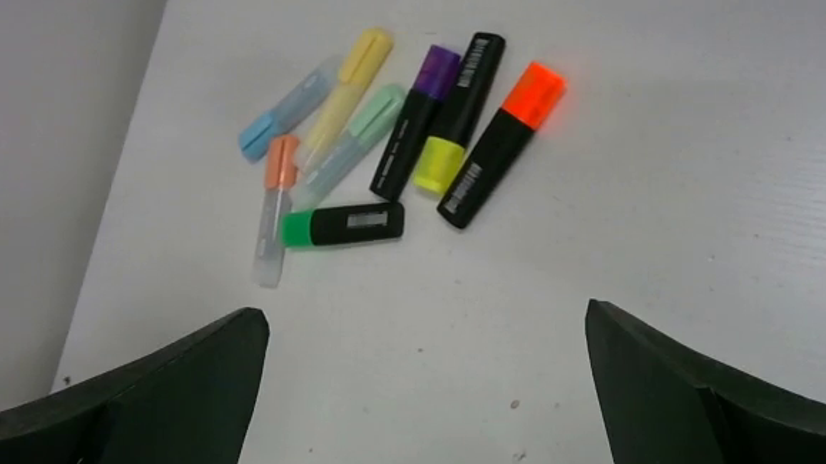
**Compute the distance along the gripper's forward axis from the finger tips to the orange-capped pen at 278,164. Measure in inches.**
9.5 in

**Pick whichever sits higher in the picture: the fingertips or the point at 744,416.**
the fingertips

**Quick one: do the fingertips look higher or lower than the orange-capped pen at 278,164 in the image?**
lower

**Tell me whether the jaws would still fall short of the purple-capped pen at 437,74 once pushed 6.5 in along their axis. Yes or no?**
yes

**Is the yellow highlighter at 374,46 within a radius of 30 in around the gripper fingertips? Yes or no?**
yes

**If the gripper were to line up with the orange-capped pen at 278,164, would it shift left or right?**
left

